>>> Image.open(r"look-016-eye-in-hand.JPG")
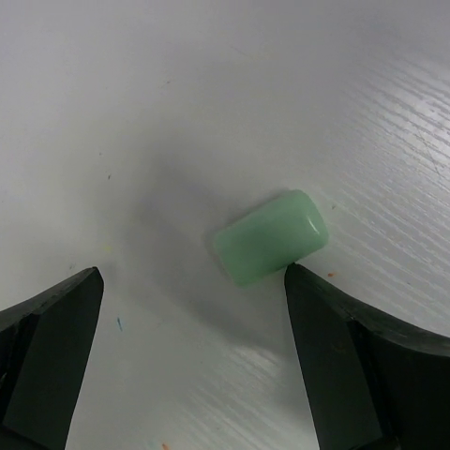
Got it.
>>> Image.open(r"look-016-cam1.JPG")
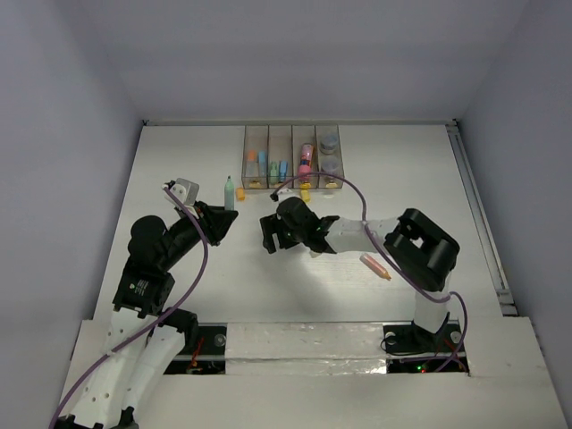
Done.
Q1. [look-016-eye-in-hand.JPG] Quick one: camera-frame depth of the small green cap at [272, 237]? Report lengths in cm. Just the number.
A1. 14.5

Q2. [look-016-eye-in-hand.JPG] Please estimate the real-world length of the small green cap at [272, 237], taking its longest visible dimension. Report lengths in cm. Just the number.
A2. 4.4

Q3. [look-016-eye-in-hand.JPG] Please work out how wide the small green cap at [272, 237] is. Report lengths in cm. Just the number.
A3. 2.6

